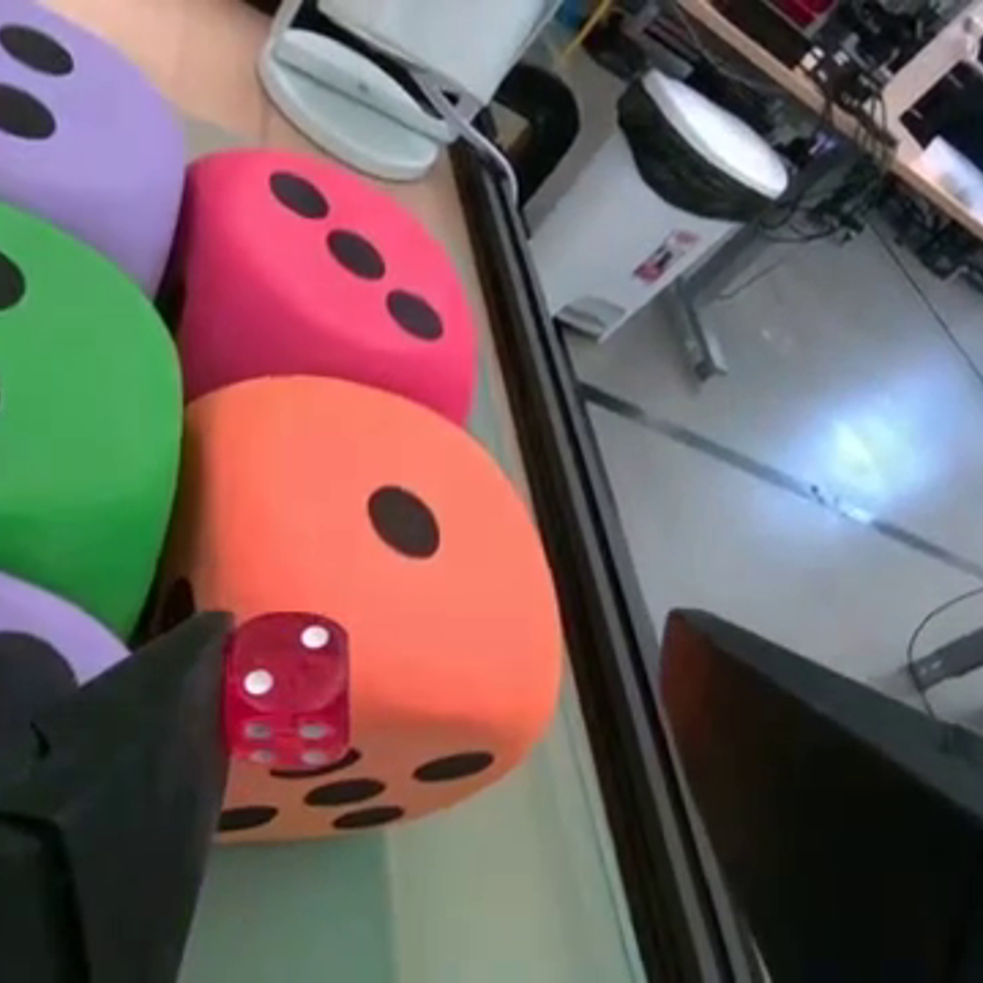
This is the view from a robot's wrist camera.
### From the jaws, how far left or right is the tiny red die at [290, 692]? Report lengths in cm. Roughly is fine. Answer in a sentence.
With respect to the gripper tips, the lateral displacement of the tiny red die at [290, 692] is 2 centimetres left.

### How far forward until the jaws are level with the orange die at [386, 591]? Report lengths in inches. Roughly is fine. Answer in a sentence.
For the fingertips to be even with the orange die at [386, 591], the arm must advance 2 inches.

